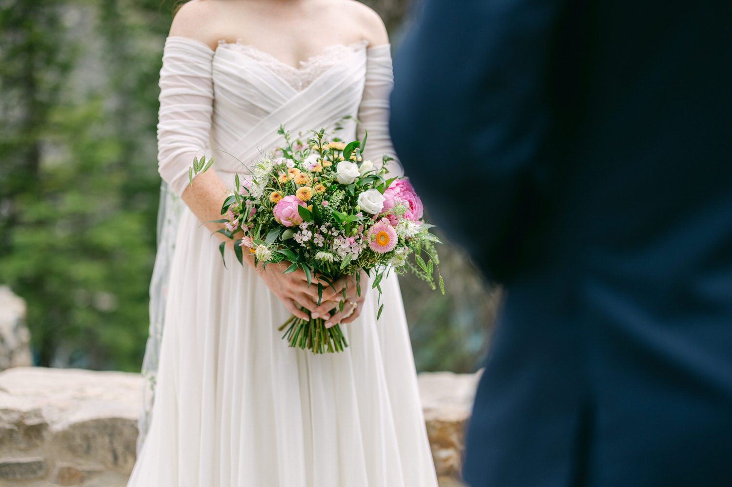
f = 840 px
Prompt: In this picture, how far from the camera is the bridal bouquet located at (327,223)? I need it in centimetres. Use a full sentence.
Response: From the viewpoint of this photo, the bridal bouquet located at (327,223) is 147.9 cm away.

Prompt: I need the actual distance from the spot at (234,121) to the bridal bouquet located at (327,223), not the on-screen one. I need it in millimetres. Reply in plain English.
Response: Straight-line distance, the spot at (234,121) to the bridal bouquet located at (327,223): 356 mm.

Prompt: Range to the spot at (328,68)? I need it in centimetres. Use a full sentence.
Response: The depth of the spot at (328,68) is 169.7 cm.

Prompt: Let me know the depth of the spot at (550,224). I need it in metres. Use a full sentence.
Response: In camera coordinates, the spot at (550,224) has a depth of 0.919 m.

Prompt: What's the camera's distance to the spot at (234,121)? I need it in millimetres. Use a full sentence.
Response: The spot at (234,121) is at a depth of 1689 mm.

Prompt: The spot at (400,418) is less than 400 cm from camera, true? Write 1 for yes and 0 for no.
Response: 1

